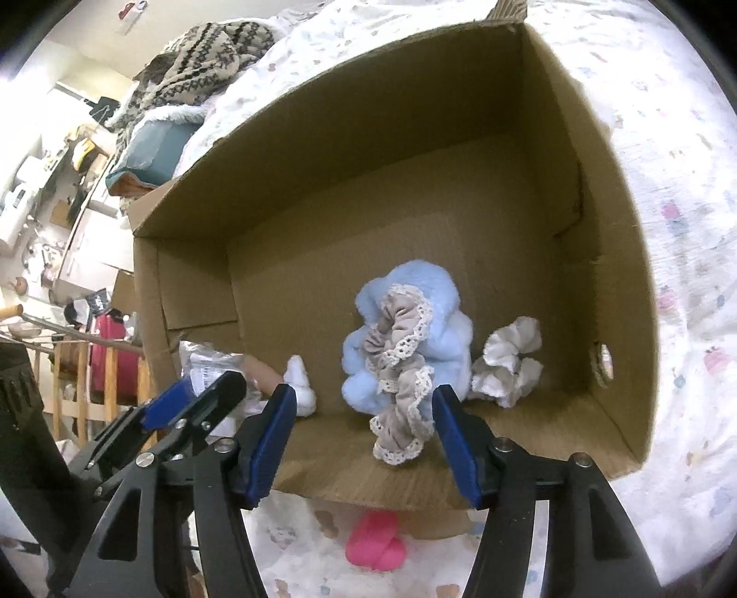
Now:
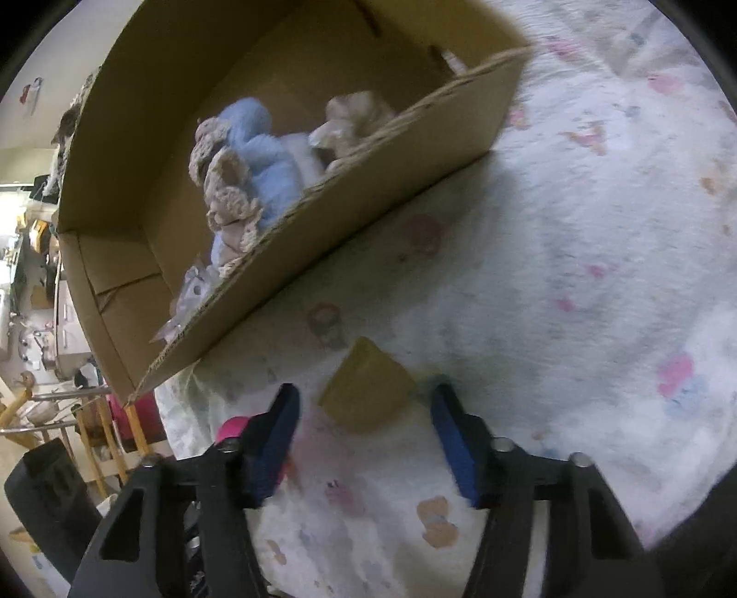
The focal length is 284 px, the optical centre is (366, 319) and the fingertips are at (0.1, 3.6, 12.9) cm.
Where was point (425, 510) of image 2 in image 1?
[441, 592]
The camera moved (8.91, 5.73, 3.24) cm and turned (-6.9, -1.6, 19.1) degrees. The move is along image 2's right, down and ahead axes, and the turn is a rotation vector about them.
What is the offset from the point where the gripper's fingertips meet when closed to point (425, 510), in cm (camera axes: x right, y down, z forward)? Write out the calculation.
Match in image 1: (441, 592)
Lens distortion: too large to triangulate
Depth ≈ 11.3 cm
Right of the camera ≈ 2.9 cm
Down from the camera ≈ 9.3 cm
From the fingertips = (right, down, depth) - fingertips = (2.9, 9.3, 11.3) - (0.1, 3.6, 12.9) = (2.8, 5.7, -1.6) cm
Would the fingertips close on that exact spot? no
